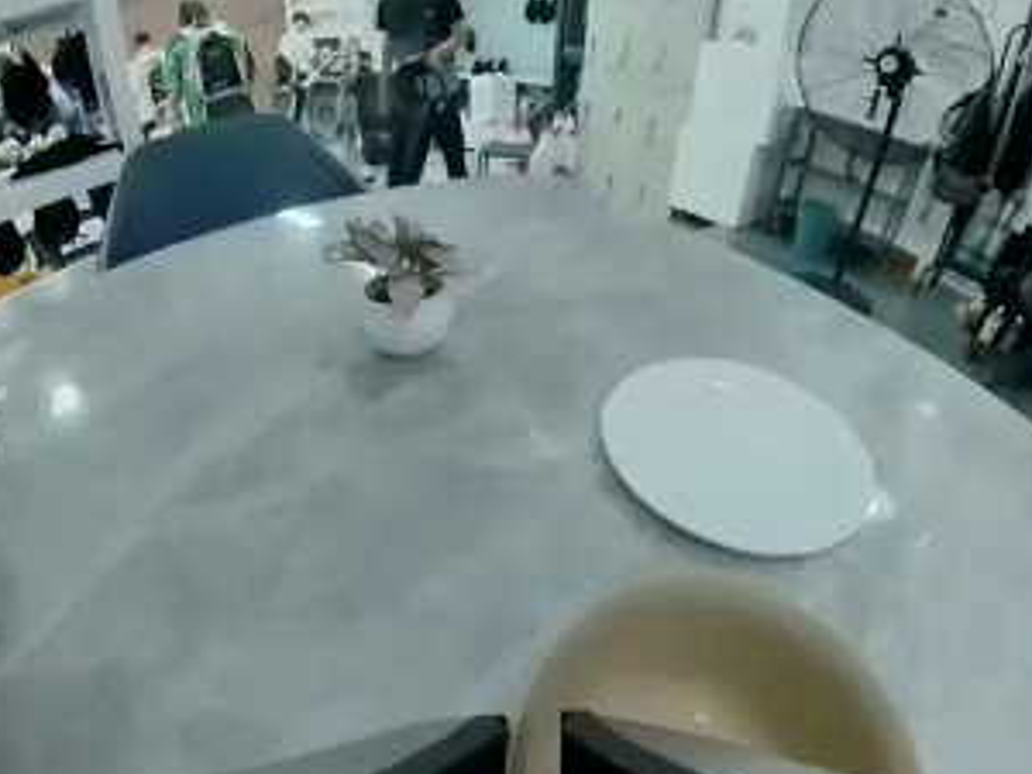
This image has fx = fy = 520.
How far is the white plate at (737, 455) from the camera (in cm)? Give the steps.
Real size ≈ 15.2 cm
Opposite edges: (618, 385), (857, 528)
Apparent size = √((857 − 618)² + (528 − 385)²) = 279 px
Distance from the camera = focal length × real size ÷ apparent size = 520 × 15.2 ÷ 279 = 28.3 cm
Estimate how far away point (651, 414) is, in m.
0.293
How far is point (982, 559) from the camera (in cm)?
23.0
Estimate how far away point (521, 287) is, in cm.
41.9
